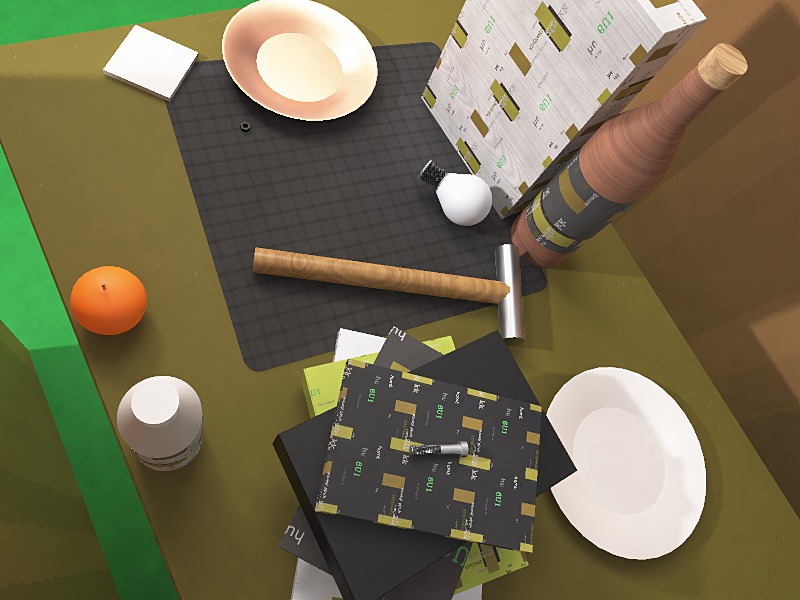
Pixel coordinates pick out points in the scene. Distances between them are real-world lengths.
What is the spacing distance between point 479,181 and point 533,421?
279mm

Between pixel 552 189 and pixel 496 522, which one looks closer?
pixel 496 522

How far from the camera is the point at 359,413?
47.4 cm

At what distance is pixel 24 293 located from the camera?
4.490 ft

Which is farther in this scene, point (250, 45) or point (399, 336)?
point (250, 45)

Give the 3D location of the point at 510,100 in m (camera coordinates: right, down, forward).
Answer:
(0.115, -0.207, 0.630)

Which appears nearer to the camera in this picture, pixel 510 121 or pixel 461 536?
pixel 461 536

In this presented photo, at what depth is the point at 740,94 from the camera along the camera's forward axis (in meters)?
0.837

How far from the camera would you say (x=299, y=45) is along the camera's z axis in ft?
2.396

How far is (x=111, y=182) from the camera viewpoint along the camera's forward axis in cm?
60.5

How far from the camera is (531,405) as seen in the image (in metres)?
0.518

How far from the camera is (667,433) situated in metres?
0.668

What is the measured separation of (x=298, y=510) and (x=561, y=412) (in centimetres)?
29.5

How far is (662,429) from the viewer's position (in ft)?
2.196

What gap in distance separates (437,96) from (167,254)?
0.364 m

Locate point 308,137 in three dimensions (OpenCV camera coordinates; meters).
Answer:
(-0.104, -0.185, 0.690)

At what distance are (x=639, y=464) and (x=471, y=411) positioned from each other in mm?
262
